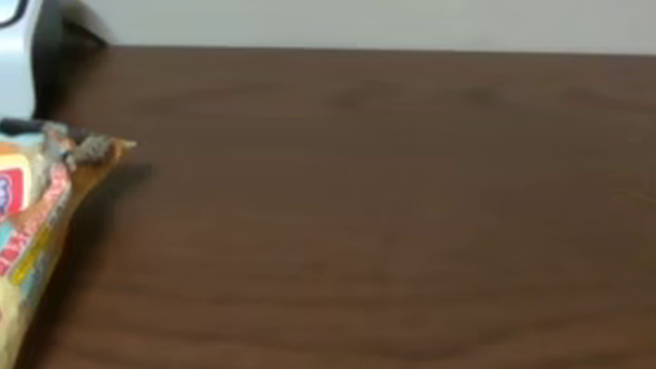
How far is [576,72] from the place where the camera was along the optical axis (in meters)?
0.59

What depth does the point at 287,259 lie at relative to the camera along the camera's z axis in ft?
1.29

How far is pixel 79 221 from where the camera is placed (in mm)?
419

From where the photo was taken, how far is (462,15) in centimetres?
60.9

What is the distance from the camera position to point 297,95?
55.1 cm

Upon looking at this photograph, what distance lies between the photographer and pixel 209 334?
1.141 feet

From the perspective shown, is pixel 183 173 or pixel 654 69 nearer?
pixel 183 173

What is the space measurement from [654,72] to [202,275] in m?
0.40

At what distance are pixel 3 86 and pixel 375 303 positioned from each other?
0.932 feet

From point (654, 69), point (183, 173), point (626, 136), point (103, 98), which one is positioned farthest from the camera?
point (654, 69)

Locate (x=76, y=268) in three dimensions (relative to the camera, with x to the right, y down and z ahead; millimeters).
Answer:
(-127, 42, 385)

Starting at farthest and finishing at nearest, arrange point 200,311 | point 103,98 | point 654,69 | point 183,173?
1. point 654,69
2. point 103,98
3. point 183,173
4. point 200,311

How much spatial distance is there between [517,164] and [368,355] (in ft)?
0.62

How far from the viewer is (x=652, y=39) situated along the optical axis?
61.8 centimetres

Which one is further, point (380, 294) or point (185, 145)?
point (185, 145)

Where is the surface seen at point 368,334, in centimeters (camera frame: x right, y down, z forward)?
(1.8, 6.8, 35.0)

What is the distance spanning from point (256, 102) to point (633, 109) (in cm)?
26.2

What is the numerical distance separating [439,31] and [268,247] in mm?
290

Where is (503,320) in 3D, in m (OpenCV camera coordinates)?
(0.080, 0.062, 0.359)

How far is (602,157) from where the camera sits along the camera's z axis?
48.3cm

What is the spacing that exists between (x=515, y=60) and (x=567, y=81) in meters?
0.05

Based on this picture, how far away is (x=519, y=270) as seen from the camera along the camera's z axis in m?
0.39

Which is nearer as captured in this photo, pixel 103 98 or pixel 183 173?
pixel 183 173
